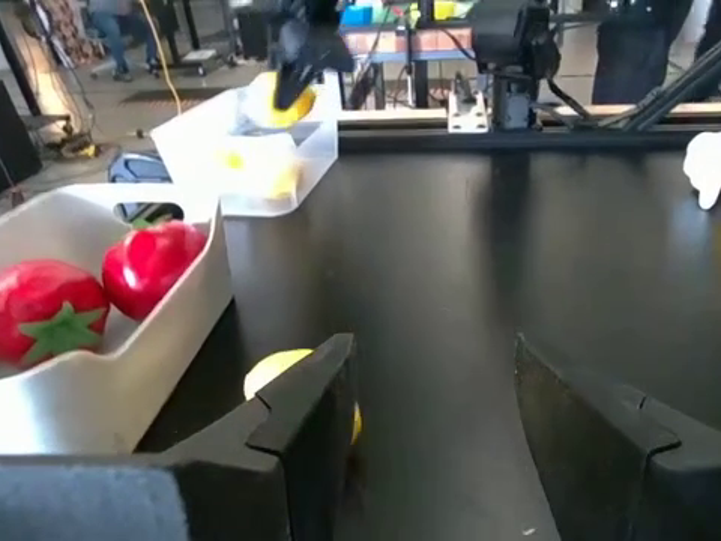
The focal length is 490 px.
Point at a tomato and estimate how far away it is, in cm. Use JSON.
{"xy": [41, 305], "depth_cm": 27.6}
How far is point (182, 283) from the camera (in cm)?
28.7
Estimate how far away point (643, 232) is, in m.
0.411
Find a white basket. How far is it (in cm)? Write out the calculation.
Pixel: (208, 119)
Edge pixels: (167, 167), (337, 138)
Size in the image = √((337 − 167)² + (167 − 138)²) = 172 px
Real size ≈ 18.6 cm
Distance from the camera = focal length × real size / size in the image = 490 × 18.6 / 172 = 53.0 cm
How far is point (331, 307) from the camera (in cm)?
35.1
